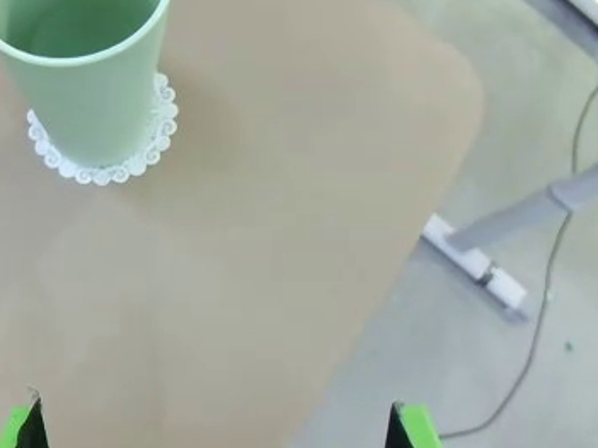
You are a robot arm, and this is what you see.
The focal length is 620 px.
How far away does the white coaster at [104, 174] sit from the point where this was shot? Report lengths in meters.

0.375 meters.

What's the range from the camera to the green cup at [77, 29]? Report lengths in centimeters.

The depth is 34.3 centimeters.

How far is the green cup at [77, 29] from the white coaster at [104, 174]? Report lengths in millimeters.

My estimate is 93 millimeters.

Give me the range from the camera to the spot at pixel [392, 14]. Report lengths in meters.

Maybe 0.455 meters.

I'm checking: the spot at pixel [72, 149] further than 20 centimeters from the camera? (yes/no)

yes

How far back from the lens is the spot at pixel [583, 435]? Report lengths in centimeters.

About 138.8 centimeters.

